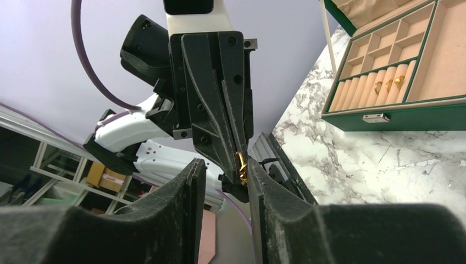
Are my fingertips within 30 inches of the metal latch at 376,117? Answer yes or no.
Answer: yes
